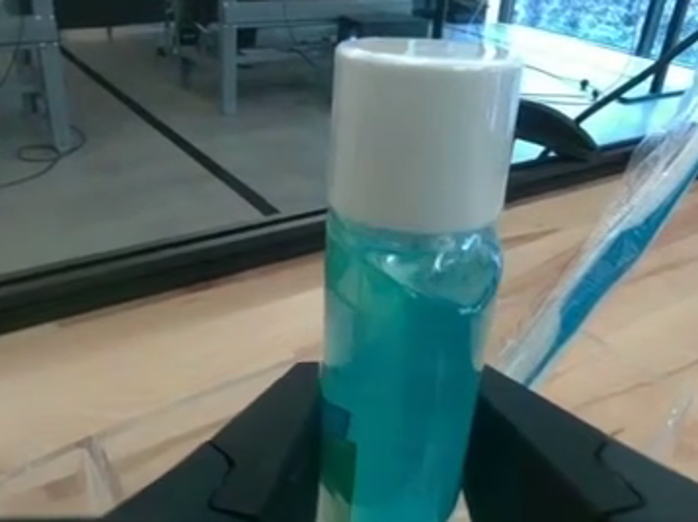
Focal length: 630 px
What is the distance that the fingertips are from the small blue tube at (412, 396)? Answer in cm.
2.7 centimetres, roughly.
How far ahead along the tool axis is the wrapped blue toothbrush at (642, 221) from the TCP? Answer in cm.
I'd say 4.3 centimetres.
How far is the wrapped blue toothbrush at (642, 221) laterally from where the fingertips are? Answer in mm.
Approximately 61 millimetres right.
